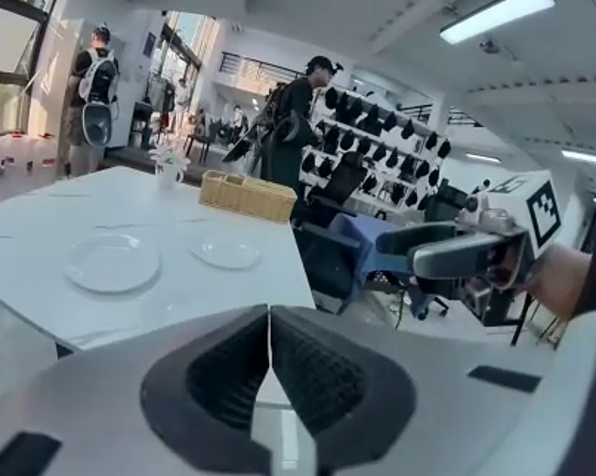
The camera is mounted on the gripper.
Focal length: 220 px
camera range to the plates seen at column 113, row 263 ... 303mm
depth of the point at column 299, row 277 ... 498mm
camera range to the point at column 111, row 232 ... 366mm
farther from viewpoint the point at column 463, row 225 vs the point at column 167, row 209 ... the point at column 167, row 209
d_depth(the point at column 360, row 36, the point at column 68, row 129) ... 1019mm
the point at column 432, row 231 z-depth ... 247mm
